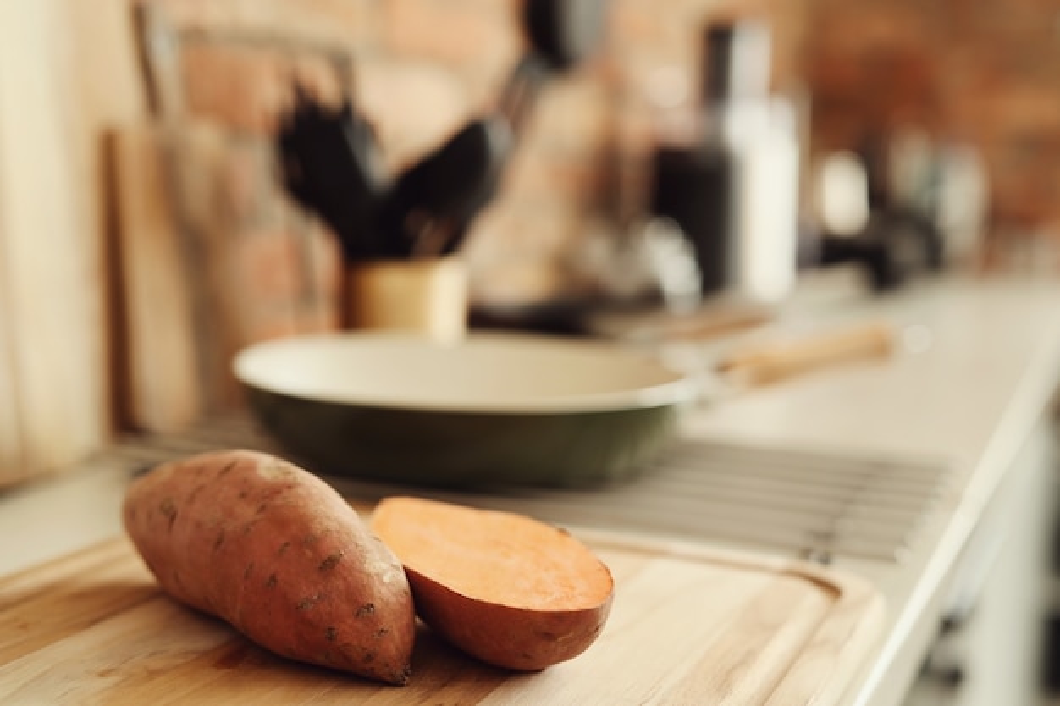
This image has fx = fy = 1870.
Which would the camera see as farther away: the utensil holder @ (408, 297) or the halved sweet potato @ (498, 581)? The utensil holder is the more distant one.
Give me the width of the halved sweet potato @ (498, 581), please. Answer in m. Looks like 0.068 m.
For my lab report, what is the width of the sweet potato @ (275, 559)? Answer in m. 0.078 m or so.
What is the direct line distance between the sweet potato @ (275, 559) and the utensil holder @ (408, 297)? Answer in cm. The distance is about 60.5 cm.
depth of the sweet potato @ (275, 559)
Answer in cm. 85.3 cm, roughly.
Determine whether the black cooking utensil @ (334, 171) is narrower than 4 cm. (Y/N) N
